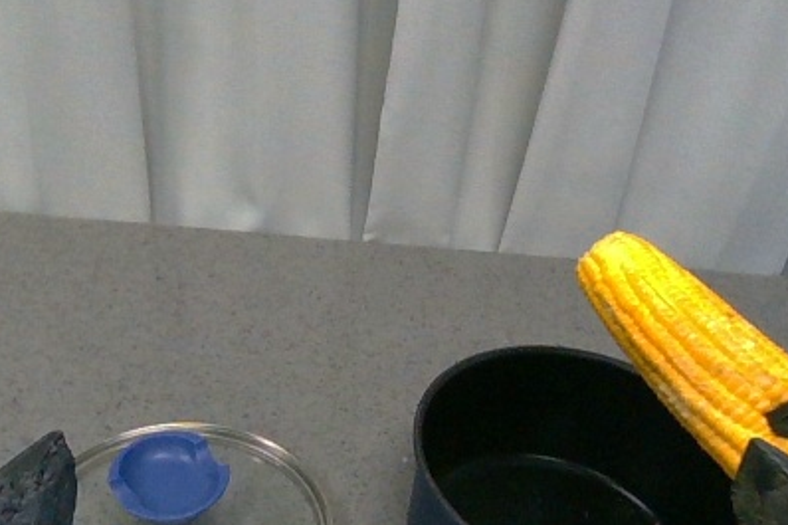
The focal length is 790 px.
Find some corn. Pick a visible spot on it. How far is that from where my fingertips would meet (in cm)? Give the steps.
Where the fingertips would meet: pixel (405, 461), depth ≈ 10.2 cm
Corn: pixel (697, 353), depth ≈ 29.1 cm
Forward = object depth − fingertip depth = 29.1 − 10.2 = 18.9 cm
Right of the fingertips ≈ 12.8 cm
Down from the fingertips ≈ -0.5 cm
Distance = √(forward² + right² + down²) = √(18.9² + 12.8² + (-0.5)²) = 22.8 cm
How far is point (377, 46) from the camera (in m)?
0.638
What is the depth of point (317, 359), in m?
0.576
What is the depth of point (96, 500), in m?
0.448
